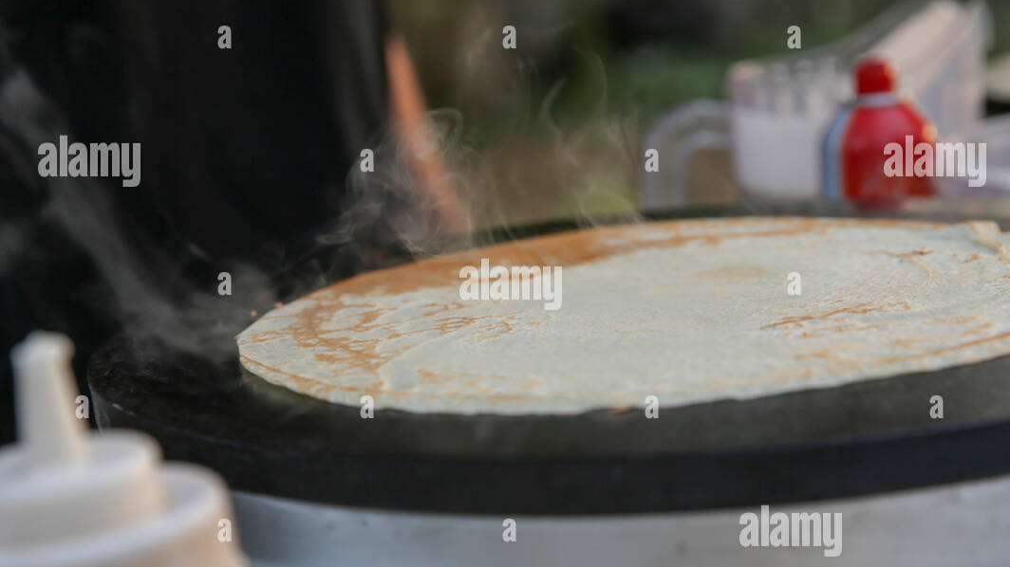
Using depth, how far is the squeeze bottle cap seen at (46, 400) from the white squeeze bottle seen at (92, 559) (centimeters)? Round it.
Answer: Somewhere around 4 centimetres.
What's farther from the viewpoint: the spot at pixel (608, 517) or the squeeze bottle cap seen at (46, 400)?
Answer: The more distant is the spot at pixel (608, 517).
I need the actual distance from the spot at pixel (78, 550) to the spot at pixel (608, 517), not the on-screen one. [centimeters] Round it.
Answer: Close to 21 centimetres.
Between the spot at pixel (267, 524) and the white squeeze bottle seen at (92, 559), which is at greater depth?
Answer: The spot at pixel (267, 524).
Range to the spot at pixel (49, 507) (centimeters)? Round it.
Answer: Around 46 centimetres.
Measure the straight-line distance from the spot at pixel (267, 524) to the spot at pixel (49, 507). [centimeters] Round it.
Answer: ~21 centimetres
